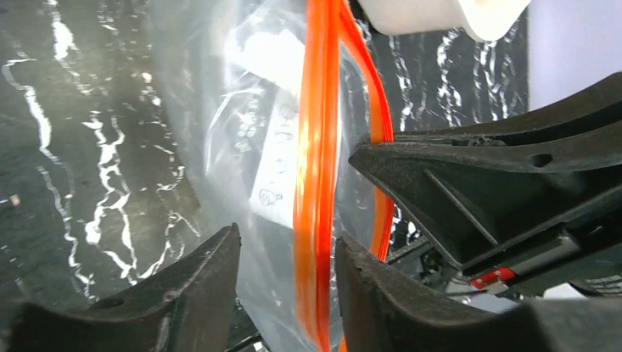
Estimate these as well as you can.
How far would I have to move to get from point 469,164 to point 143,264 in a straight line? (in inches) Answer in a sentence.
That's roughly 11.9 in.
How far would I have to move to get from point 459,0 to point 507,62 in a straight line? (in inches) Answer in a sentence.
That's roughly 15.2 in.
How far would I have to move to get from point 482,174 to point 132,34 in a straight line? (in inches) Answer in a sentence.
That's roughly 11.7 in.
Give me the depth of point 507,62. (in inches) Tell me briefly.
Looks like 25.6 in.
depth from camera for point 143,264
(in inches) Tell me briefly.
Around 13.4 in.
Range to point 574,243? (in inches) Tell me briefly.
6.2 in, roughly.
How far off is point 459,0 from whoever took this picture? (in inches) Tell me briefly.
Estimated at 13.0 in.
